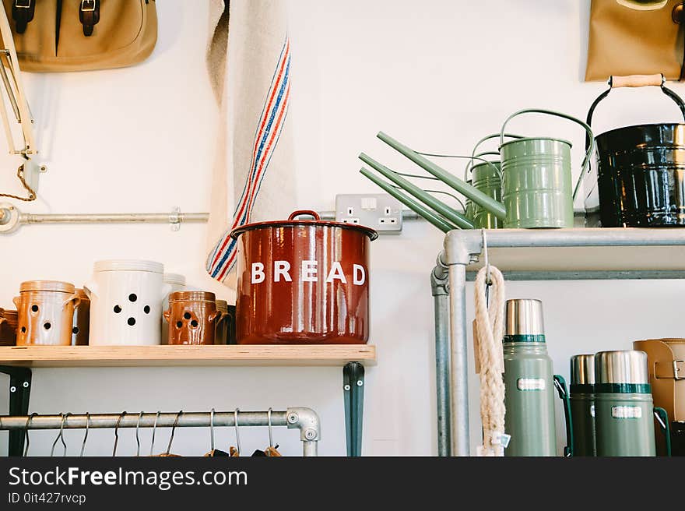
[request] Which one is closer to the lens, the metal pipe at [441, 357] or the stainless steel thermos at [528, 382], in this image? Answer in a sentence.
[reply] Looking at the metal pipe at [441, 357] and the stainless steel thermos at [528, 382], what sits nearer the lens is the stainless steel thermos.
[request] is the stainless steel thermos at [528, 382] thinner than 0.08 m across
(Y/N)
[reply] N.
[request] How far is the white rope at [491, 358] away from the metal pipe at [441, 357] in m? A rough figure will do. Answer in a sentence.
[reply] distance from the white rope at [491, 358] to the metal pipe at [441, 357] is roughly 0.5 m
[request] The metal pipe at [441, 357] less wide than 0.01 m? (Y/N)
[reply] N.
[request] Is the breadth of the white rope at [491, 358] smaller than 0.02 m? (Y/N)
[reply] N.
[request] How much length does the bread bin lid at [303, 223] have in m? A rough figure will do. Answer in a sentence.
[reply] The span of the bread bin lid at [303, 223] along its longest direction is 0.3 m.
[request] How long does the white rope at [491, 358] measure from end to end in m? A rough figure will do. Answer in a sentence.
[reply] Along its longest axis, the white rope at [491, 358] measures 0.3 m.
